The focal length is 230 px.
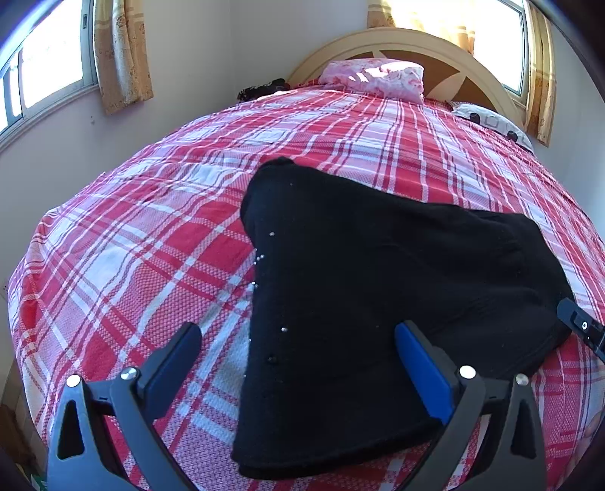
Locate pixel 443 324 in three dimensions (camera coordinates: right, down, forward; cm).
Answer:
(8.7, 3.9, 11.3)

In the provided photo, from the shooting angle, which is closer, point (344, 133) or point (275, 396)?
point (275, 396)

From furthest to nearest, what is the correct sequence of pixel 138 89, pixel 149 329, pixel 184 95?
pixel 184 95 > pixel 138 89 > pixel 149 329

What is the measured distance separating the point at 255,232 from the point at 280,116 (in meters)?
0.437

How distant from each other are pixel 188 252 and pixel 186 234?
2.2 centimetres

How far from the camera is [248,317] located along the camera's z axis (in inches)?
5.05

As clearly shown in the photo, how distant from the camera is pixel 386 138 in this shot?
33.6cm

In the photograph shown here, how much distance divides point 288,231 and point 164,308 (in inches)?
3.71

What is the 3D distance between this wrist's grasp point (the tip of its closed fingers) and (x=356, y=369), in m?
0.048

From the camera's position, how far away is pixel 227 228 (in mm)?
184

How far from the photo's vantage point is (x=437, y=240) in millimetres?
138

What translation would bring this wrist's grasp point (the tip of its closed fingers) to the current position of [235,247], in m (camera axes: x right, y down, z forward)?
(-0.045, -0.043, 0.038)

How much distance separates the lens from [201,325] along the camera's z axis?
0.406ft

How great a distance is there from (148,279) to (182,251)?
35 millimetres

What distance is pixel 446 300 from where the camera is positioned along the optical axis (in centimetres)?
11.9

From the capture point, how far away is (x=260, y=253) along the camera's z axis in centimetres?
12.2

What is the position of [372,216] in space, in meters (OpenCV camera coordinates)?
(0.049, -0.027, 0.142)

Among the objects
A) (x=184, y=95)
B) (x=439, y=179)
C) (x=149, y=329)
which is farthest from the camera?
(x=184, y=95)

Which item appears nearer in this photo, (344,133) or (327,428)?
(327,428)

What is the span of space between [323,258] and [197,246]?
104 millimetres

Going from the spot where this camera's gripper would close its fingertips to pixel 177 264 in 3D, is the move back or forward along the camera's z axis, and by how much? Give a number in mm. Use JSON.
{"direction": "forward", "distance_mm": 25}

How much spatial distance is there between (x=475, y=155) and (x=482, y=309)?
1.574ft

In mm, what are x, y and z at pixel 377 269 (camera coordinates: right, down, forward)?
(46, 7, 127)

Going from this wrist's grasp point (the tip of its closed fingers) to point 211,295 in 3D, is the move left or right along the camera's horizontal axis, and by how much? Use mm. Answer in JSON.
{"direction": "left", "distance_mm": 53}

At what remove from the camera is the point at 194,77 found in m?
1.101

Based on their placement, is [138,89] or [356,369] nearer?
[356,369]

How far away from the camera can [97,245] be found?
172 mm
